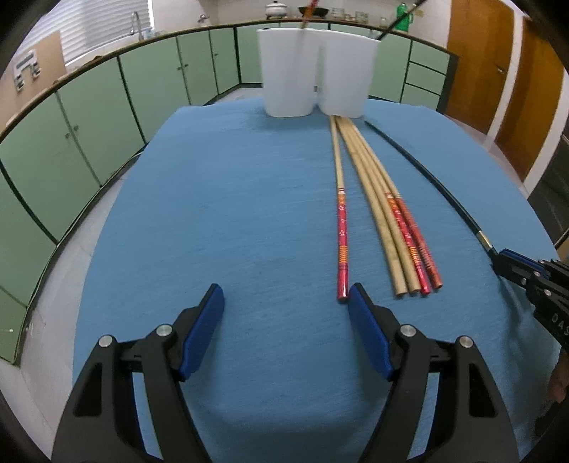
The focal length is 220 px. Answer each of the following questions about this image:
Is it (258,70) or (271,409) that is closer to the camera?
(271,409)

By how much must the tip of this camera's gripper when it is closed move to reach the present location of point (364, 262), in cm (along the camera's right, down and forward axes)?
(4.9, -1.6, 0.0)

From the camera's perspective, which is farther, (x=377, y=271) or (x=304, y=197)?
(x=304, y=197)

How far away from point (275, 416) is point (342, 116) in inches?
12.07

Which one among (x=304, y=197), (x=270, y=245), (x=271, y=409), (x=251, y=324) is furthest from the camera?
(x=304, y=197)

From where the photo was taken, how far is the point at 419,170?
19.1 centimetres

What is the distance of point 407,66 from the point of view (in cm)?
128.3

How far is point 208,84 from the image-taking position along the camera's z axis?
151.0 centimetres

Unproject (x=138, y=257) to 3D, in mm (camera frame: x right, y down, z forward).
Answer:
(-110, 18, 135)

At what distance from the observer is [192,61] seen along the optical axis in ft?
3.896

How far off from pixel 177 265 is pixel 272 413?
10.7 cm

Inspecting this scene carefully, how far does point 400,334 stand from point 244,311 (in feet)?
0.265

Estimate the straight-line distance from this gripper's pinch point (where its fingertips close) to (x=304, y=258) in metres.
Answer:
0.023

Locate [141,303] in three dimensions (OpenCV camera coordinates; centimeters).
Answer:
(-9.4, 4.6, 11.4)

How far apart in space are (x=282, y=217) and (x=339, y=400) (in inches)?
4.75

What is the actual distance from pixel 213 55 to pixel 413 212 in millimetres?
2127

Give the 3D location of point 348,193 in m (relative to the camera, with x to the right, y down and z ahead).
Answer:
(0.050, -0.031, 0.168)

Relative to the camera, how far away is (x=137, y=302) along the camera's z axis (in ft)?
0.375

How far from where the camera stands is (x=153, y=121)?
1149mm

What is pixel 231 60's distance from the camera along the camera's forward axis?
1651 millimetres

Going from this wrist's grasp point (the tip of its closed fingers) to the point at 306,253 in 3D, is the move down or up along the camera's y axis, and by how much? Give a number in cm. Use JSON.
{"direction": "up", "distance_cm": 2.3}

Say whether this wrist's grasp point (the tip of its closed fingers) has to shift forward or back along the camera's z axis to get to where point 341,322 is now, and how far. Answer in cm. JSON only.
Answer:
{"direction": "back", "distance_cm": 2.2}

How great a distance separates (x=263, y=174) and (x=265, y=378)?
6.05 inches

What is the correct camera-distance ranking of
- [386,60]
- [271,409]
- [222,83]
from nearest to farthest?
[271,409] → [386,60] → [222,83]

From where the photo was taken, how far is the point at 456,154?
0.222 metres

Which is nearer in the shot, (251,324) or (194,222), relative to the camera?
(251,324)

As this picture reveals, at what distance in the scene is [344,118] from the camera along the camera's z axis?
249 millimetres
